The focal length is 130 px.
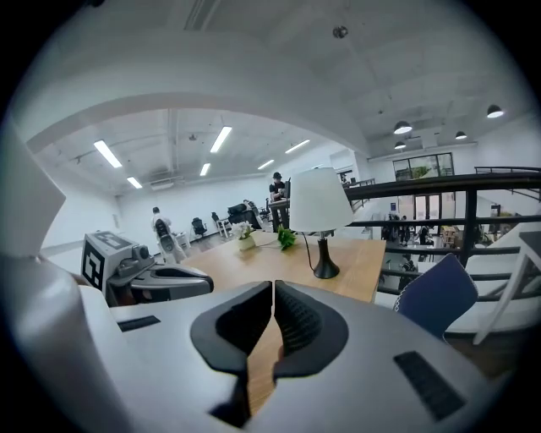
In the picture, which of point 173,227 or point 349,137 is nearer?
point 349,137

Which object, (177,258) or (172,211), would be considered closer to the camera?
(177,258)

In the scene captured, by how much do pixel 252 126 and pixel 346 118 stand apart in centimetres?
310.6

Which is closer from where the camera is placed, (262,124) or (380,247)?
(380,247)

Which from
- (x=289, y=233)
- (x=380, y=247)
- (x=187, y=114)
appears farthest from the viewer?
(x=187, y=114)

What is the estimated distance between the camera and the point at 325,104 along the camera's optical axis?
228.0cm

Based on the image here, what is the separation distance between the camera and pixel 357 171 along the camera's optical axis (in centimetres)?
484.9

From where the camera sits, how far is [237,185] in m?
6.931

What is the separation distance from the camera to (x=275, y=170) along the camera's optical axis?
642.5 cm

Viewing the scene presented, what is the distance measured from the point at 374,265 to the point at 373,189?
44.5cm

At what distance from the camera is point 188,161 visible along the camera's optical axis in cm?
494.4

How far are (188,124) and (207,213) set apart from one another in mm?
4378

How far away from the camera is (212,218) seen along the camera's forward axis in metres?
6.407

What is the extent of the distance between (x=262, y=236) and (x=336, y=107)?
151.83 inches

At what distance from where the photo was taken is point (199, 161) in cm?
525.1

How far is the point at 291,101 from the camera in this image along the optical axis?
5.250ft

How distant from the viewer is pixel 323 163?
5.551 metres

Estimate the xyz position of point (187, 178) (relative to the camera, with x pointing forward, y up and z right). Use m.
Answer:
(5.640, 2.020, -4.375)

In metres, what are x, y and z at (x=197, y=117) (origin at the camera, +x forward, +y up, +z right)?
(2.647, 2.731, -2.066)

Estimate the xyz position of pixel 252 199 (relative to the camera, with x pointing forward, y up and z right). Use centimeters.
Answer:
(728.6, 107.8, -123.1)

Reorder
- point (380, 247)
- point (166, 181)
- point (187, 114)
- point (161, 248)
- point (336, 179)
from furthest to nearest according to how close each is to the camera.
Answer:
point (166, 181)
point (161, 248)
point (187, 114)
point (380, 247)
point (336, 179)

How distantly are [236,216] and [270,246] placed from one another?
141.7 cm

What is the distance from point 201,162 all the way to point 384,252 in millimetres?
7029
